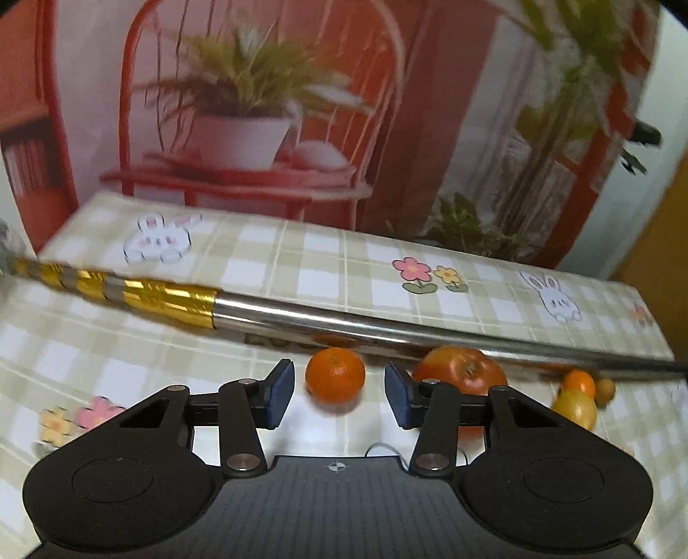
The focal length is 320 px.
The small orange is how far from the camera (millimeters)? 185 millimetres from the camera.
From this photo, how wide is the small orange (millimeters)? About 37 millimetres across.
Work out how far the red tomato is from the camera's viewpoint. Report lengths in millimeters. I'd estimate 172 millimetres.
